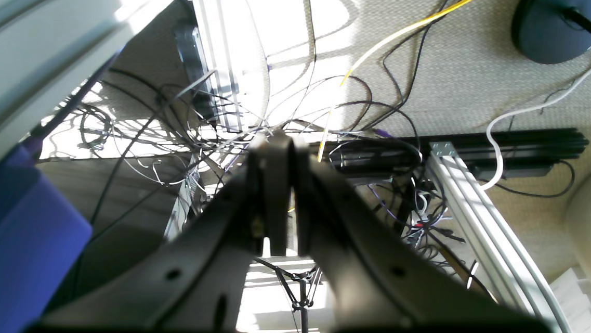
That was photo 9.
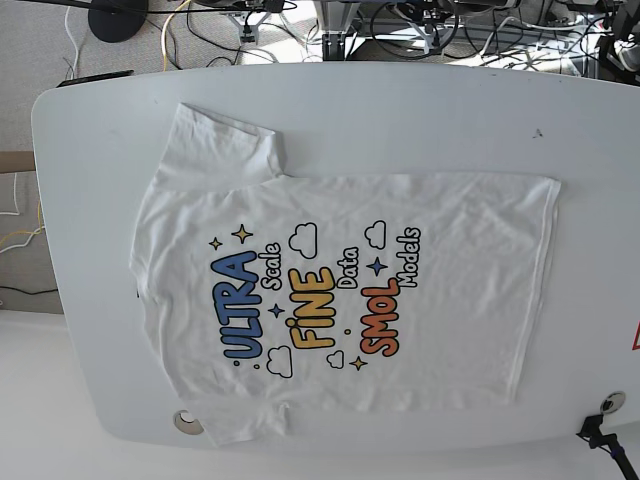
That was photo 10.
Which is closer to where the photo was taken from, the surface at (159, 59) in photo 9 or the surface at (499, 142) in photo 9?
Should be the surface at (159, 59) in photo 9.
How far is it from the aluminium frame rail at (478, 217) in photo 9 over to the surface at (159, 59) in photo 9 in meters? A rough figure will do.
0.78 m
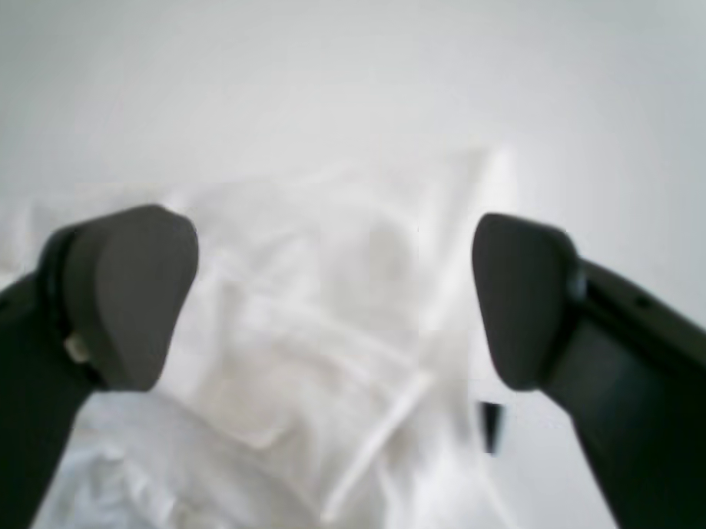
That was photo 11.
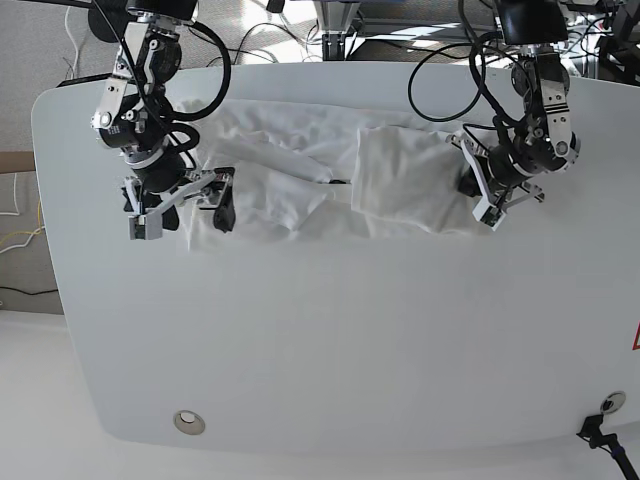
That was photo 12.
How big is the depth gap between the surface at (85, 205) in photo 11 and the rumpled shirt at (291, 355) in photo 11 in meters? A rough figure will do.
Around 0.05 m, I think.
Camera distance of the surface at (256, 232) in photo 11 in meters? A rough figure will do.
About 0.23 m.
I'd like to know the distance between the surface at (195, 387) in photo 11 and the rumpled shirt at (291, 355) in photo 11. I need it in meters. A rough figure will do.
Best guess: 0.06 m.
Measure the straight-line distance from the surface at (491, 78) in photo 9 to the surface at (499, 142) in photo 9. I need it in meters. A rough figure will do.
Around 0.18 m.
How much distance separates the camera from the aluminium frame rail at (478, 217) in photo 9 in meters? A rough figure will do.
I'd estimate 0.61 m.
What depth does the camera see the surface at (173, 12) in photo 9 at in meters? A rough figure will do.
0.57 m from the camera.
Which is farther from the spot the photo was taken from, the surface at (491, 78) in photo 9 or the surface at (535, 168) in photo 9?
Looks like the surface at (535, 168) in photo 9.
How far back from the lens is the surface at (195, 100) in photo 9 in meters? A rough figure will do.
It's 0.64 m away.
